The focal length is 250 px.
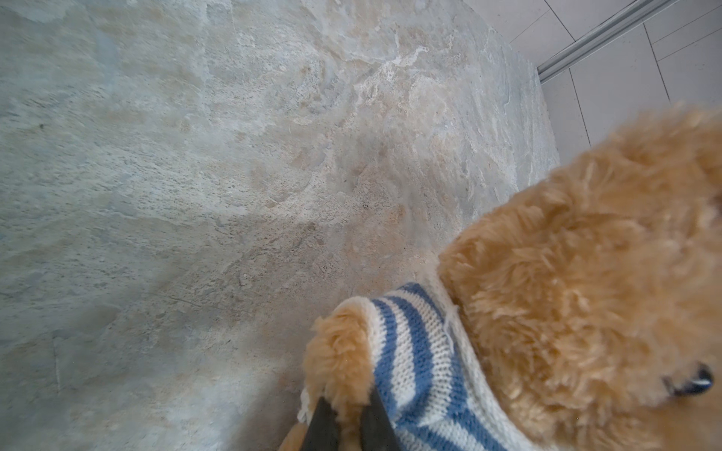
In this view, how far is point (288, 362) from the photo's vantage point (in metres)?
0.17

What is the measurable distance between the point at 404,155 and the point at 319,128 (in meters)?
0.10

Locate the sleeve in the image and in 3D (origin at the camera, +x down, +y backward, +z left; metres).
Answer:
[414, 359], at (0.041, -0.094, -0.024)

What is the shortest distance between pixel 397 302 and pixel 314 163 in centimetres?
14.3

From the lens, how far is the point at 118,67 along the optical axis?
14.9cm

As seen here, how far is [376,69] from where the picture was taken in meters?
0.28

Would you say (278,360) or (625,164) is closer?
(625,164)

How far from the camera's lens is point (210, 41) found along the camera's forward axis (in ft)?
0.60

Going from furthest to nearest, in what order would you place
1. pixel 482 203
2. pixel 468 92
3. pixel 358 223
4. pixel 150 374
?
pixel 468 92 > pixel 482 203 > pixel 358 223 > pixel 150 374

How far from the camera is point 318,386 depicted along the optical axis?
0.251 ft

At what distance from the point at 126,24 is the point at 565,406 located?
11.05 inches

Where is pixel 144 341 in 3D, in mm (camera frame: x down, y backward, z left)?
(49, -132, 107)

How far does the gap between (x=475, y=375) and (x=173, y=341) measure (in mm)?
150

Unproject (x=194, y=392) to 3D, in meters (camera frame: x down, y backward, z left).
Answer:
(0.079, -0.139, 0.085)

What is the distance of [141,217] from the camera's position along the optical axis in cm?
14.1

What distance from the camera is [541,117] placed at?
0.57 m

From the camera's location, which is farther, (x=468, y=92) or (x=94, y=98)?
(x=468, y=92)

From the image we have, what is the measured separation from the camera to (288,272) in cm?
18.1
